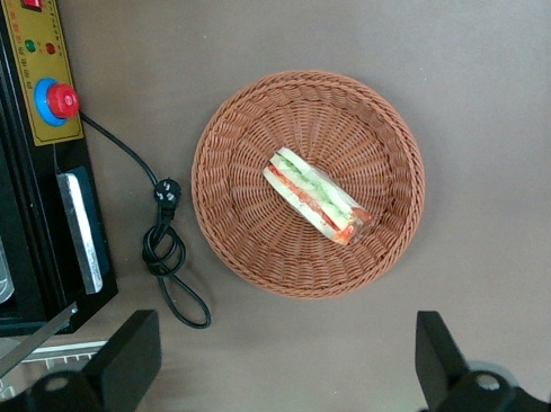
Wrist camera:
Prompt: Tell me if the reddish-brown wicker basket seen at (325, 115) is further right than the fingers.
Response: yes

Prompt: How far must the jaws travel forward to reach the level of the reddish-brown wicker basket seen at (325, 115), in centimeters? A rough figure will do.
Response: around 42 centimeters

